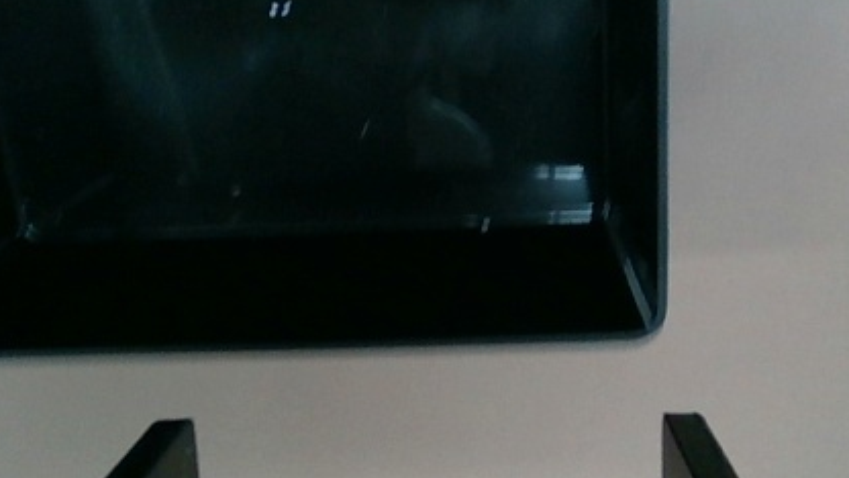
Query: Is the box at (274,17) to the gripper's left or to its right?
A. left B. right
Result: A. left
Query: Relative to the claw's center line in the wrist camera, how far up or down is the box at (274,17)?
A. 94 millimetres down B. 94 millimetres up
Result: B. 94 millimetres up
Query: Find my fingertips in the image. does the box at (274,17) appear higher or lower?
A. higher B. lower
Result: A. higher
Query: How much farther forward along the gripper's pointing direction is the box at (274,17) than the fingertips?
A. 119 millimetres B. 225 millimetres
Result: B. 225 millimetres
